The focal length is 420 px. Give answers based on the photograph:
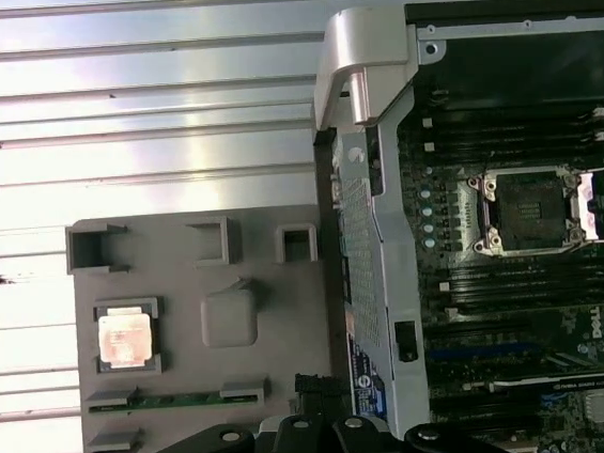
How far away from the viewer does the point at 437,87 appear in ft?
1.017

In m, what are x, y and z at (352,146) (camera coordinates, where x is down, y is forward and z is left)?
(-0.042, 0.226, -0.027)

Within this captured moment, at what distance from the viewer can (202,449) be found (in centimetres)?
9.8

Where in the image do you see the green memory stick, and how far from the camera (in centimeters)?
(172, 400), 35.0 centimeters

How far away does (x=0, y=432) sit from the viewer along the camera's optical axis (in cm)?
35.6

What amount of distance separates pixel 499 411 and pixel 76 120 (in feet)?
1.462

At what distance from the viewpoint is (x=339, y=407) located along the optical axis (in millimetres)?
133

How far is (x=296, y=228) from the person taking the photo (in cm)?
33.3

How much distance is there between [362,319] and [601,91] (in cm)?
28.3

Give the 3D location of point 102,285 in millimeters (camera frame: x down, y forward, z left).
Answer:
(51, 360, 173)

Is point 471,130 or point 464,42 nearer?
point 464,42

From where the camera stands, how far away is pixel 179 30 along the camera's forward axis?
1.251 feet

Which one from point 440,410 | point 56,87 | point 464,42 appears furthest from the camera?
point 56,87

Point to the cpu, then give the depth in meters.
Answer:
(126, 336), 0.344 meters

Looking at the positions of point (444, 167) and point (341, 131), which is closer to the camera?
point (341, 131)

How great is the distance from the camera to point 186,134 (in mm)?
377

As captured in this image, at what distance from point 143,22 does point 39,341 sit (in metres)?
0.299

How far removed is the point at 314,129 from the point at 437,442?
0.884ft

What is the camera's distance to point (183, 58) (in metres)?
0.380
